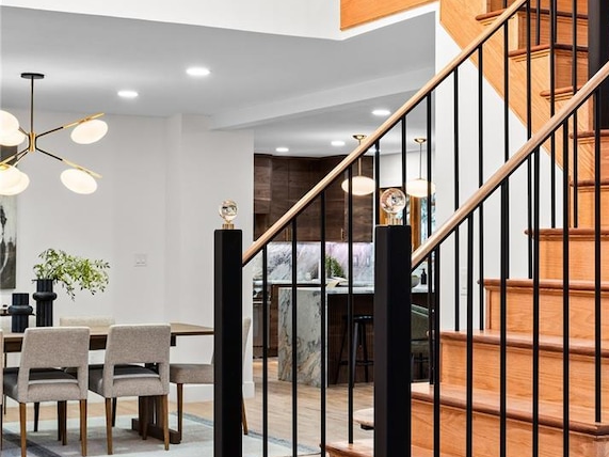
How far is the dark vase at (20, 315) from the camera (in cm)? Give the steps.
Edges: (20, 292), (20, 333)
Actual span ≈ 28.5 cm
Span in pixels = 333 − 292 = 41 px
Focal length ≈ 1080 px
Distance from the camera = focal length × actual span / span in pixels = 1080 × 28.5 / 41 = 750.7 cm
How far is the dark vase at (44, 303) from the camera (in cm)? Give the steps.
Edges: (44, 278), (44, 327)
Actual span ≈ 34.8 cm
Span in pixels = 327 − 278 = 49 px
Distance from the camera = focal length × actual span / span in pixels = 1080 × 34.8 / 49 = 767.0 cm
